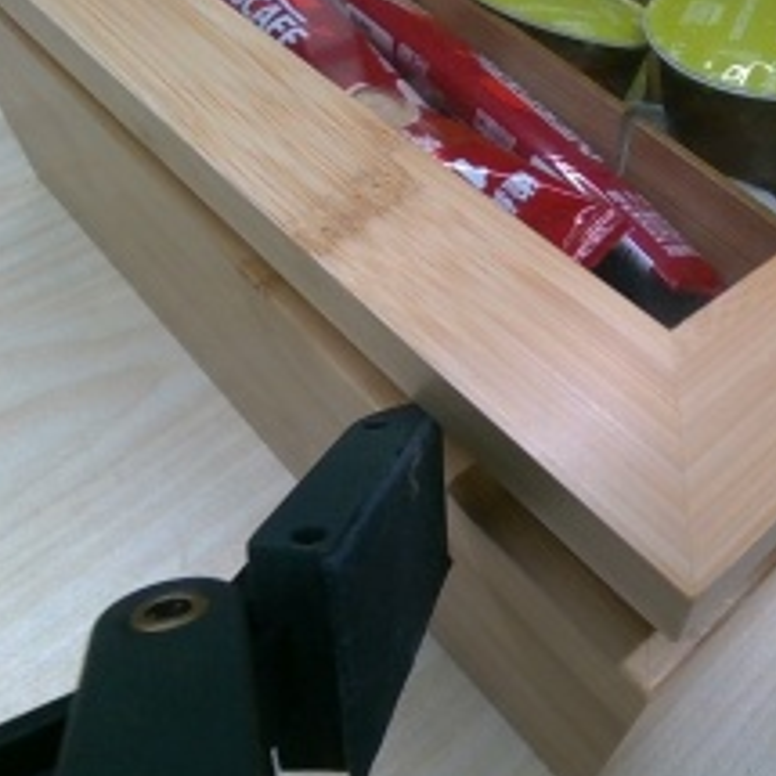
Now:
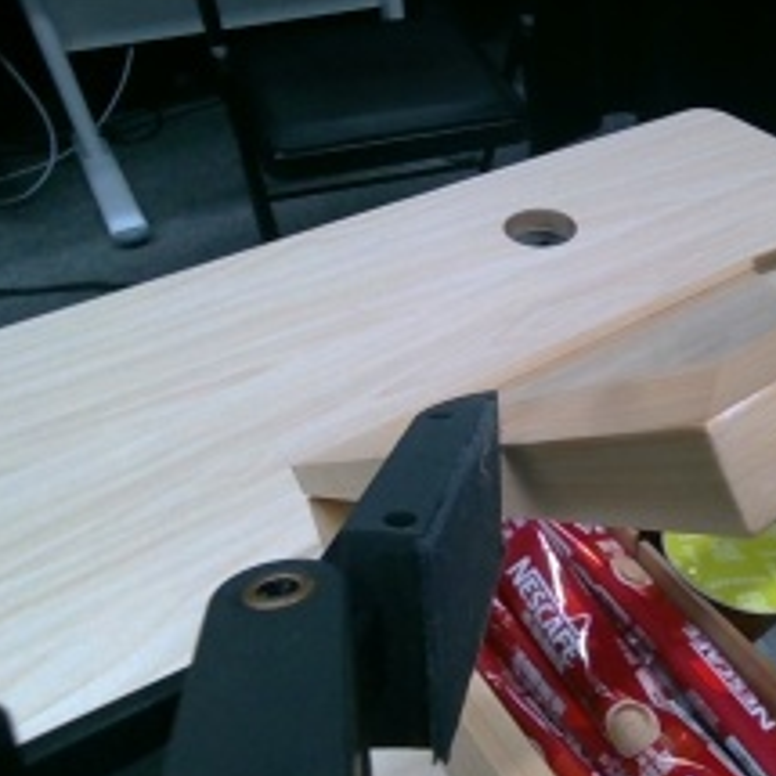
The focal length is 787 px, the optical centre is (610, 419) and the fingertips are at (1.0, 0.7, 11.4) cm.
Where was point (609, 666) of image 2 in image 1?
[349, 57]
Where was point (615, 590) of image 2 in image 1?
[373, 4]
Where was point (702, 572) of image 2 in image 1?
out of view
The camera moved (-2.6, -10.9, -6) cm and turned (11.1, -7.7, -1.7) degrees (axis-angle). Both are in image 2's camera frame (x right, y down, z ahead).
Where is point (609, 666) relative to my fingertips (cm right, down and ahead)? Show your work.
In image 1: (349, 57)
Lens distortion: small
Corrected for the turn = (349, 57) rotated by (-11.1, 7.7, 1.7) degrees = (483, 232)
Parallax in y = 232 − 666 = -434 px
Pixels from centre = 232 − 419 = -187 px
Depth = (focal length × move down − pixels from centre × move ahead) / parallax = (787 × (-10.9) − (-187) × (-6)) / (-434) = (-8578.3 − 1122) / (-434) = -9700.3 / (-434) = 22.4 cm
Right of the camera = (x − centre x) × depth / focal length = (609 − 610) × 22.4 / 787 = 0.0 cm
Down from the camera = (y − centre y) × depth / focal length = (666 − 419) × 22.4 / 787 = 7.0 cm
Offset = (right, down, depth) − fingertips = (0.0, 7.0, 22.4) − (1.0, 0.7, 11.4) = (-1.0, 6.3, 11.0) cm
If I closed now, would that point be between the fingertips? no
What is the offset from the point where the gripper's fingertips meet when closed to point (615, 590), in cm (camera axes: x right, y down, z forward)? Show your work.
In image 1: (373, 4)
Lens distortion: small
Corrected for the turn = (373, 4) rotated by (-11.1, 7.7, 1.7) degrees = (507, 187)
Parallax in y = 187 − 590 = -403 px
Pixels from centre = 187 − 419 = -232 px
Depth = (focal length × move down − pixels from centre × move ahead) / parallax = (787 × (-10.9) − (-232) × (-6)) / (-403) = (-8578.3 − 1392) / (-403) = -9970.3 / (-403) = 24.7 cm
Right of the camera = (x − centre x) × depth / focal length = (615 − 610) × 24.7 / 787 = 0.2 cm
Down from the camera = (y − centre y) × depth / focal length = (590 − 419) × 24.7 / 787 = 5.4 cm
Offset = (right, down, depth) − fingertips = (0.2, 5.4, 24.7) − (1.0, 0.7, 11.4) = (-0.8, 4.7, 13.3) cm
If I closed now, would that point be between the fingertips? no
